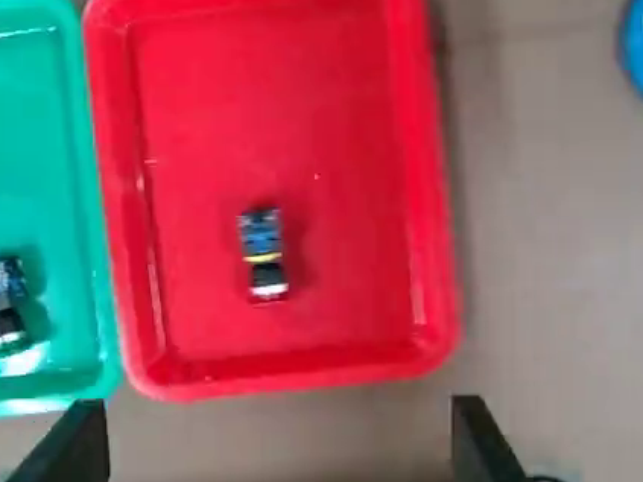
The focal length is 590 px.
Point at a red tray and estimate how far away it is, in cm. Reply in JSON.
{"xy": [272, 84], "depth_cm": 47.9}
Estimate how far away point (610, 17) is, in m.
0.47
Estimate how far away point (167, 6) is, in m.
0.47
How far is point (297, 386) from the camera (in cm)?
45.7
